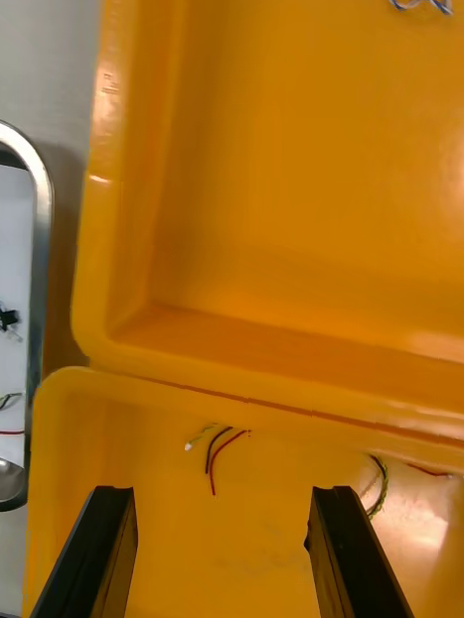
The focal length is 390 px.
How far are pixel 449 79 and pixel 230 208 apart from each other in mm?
136

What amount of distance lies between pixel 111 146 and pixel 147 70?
1.76 inches

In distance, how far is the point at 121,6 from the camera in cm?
15.4

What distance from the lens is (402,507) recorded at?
0.925 ft

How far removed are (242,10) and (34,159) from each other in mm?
137

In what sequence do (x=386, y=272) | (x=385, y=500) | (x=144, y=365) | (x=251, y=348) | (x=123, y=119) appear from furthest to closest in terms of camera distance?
(x=385, y=500), (x=386, y=272), (x=251, y=348), (x=144, y=365), (x=123, y=119)

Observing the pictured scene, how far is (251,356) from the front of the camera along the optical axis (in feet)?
0.683

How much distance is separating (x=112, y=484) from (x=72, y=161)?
0.230m

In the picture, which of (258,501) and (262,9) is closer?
(262,9)

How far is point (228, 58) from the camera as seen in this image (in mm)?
214

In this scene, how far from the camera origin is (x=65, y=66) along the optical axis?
0.723 ft

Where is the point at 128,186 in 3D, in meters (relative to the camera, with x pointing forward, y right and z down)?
(0.183, -0.049, -0.057)

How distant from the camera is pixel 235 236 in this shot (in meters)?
0.240

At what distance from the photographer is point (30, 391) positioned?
24.3 cm

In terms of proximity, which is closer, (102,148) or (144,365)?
(102,148)

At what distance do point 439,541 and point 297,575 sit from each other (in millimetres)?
109

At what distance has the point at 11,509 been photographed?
0.885 ft

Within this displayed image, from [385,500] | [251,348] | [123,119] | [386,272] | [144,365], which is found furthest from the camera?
[385,500]

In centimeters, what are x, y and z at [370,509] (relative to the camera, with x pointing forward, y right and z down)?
(28.4, 10.0, 14.5)

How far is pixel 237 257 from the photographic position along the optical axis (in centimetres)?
24.3

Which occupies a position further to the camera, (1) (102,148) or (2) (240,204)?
(2) (240,204)

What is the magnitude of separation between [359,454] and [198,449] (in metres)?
0.113

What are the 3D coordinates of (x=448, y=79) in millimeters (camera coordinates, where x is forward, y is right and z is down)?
(209, 116, -123)
